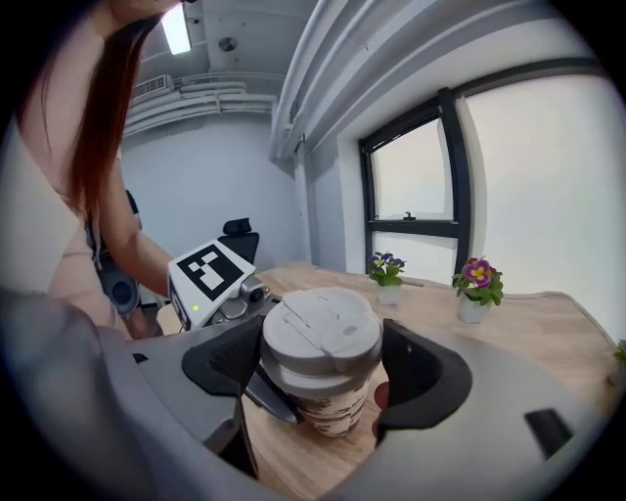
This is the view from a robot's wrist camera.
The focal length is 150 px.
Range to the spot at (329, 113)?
around 110.9 cm
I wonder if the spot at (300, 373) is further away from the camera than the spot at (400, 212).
nope
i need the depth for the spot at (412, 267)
around 111.2 cm
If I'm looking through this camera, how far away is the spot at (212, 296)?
around 11.2 cm
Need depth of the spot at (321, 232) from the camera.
around 194.9 cm
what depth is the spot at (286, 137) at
around 154.0 cm
